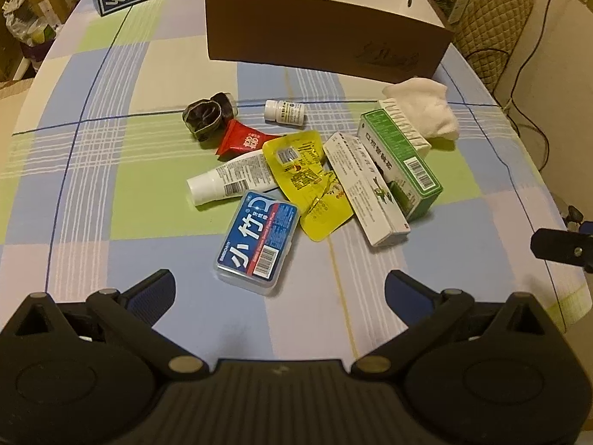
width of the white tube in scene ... 35 millimetres
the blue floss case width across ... 54 millimetres
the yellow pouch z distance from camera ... 322 millimetres
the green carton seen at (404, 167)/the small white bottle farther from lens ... the small white bottle
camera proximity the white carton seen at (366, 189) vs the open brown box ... the white carton
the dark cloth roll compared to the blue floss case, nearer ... the blue floss case
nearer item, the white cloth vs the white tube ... the white tube
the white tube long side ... 85 millimetres
